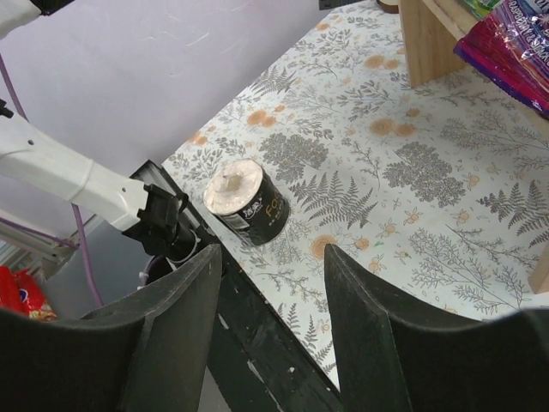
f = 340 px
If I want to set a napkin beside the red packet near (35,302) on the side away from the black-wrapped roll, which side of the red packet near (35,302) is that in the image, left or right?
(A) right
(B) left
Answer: B
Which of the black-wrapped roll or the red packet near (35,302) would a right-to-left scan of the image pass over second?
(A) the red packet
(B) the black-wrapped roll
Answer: A
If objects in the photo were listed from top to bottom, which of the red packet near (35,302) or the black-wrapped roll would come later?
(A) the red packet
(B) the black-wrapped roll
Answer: A
